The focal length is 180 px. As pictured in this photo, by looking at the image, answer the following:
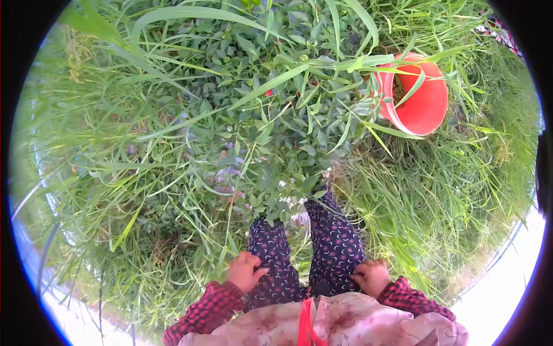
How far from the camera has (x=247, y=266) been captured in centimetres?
39.4

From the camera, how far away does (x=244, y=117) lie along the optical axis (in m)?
0.544

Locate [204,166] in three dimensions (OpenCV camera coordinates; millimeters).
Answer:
(-282, -30, 631)

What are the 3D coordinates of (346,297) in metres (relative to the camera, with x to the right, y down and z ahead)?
(0.107, 0.195, 0.216)

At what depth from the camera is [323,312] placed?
0.607ft

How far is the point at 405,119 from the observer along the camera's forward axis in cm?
70.0

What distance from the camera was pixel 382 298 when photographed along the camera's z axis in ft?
0.899

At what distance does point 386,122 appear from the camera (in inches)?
30.96

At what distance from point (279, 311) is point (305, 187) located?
35.5cm

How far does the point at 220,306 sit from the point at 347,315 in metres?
0.264

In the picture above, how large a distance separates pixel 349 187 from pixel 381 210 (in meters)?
0.184

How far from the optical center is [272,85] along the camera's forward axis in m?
0.295

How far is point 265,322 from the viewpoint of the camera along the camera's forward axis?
0.621 ft

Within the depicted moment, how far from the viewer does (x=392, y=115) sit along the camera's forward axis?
0.491m

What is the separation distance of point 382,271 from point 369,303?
0.666ft

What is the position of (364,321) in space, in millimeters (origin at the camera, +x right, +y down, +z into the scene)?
(107, 184, 145)
